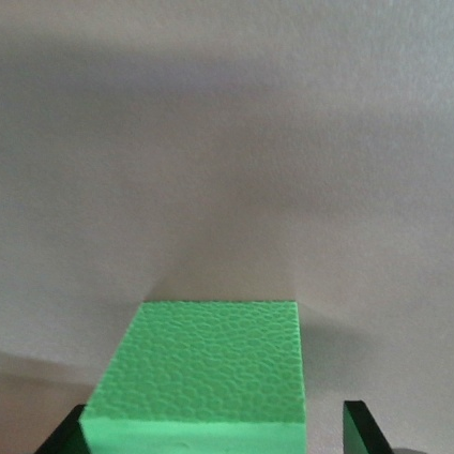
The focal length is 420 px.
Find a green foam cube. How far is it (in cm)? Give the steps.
Location: (193, 420)
Edge pixels: (87, 407), (304, 407)
Size in pixels = 304 - 87 = 217 px
True size ≈ 5.6 cm
Distance = focal length * true size / size in pixels = 420 * 5.6 / 217 = 10.8 cm
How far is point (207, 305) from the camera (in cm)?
15.5
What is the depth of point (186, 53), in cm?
12.2
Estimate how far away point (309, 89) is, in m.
0.12
